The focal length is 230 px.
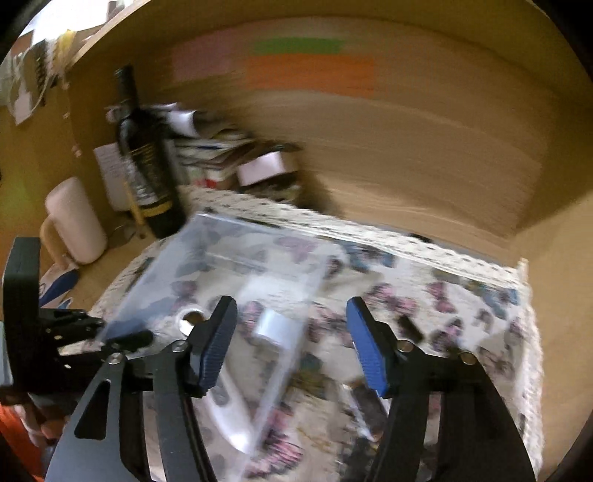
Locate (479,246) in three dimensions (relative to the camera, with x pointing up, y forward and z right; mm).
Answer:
(1, 317, 348)

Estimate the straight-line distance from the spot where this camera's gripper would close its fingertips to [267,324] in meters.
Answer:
0.077

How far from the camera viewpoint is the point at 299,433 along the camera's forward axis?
149 mm

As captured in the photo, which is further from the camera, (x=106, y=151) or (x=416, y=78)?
(x=106, y=151)

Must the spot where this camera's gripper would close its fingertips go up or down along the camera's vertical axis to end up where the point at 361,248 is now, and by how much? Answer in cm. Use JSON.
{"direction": "up", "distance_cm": 3.4}

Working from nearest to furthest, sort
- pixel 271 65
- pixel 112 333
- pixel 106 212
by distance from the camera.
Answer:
pixel 112 333
pixel 271 65
pixel 106 212

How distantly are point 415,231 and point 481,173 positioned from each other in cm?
16.0

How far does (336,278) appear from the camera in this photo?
28.1cm

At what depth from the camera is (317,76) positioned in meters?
0.266

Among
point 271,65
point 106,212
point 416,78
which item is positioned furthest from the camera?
point 106,212

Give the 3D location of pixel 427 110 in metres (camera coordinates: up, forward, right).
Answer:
(0.189, 0.235, 0.192)

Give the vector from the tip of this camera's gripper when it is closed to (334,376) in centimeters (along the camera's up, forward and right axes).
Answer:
(-8.8, 6.3, 4.1)

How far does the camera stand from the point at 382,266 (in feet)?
0.962

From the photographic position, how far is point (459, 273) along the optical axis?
0.271 m

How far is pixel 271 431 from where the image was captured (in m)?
0.152

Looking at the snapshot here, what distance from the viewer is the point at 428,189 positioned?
310mm

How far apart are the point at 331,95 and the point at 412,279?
0.286 meters

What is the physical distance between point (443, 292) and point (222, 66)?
1.631 ft

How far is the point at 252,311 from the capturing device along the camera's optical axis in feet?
0.805

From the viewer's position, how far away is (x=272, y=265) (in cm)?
28.0

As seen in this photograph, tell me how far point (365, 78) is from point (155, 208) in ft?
1.192

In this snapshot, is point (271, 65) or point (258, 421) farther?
point (271, 65)

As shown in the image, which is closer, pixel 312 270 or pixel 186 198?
pixel 312 270

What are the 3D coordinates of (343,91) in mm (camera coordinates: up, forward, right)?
(223, 269, 76)

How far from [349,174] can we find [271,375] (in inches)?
12.24

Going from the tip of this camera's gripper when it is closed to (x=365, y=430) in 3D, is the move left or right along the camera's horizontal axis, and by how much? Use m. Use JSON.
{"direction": "right", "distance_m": 0.067}

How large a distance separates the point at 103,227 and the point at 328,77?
0.482 meters
